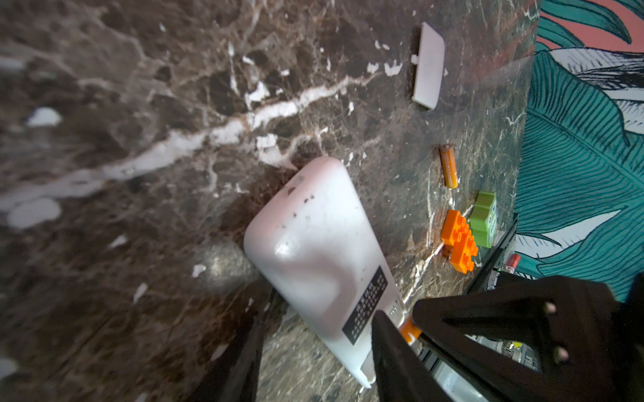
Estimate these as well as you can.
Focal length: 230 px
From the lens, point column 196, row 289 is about 0.079 meters away.
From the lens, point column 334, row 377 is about 0.140 meters away.
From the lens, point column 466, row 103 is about 0.237 meters away.
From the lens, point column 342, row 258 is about 0.101 meters away.
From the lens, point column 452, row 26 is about 0.193 meters away.
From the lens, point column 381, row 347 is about 0.081 meters away.
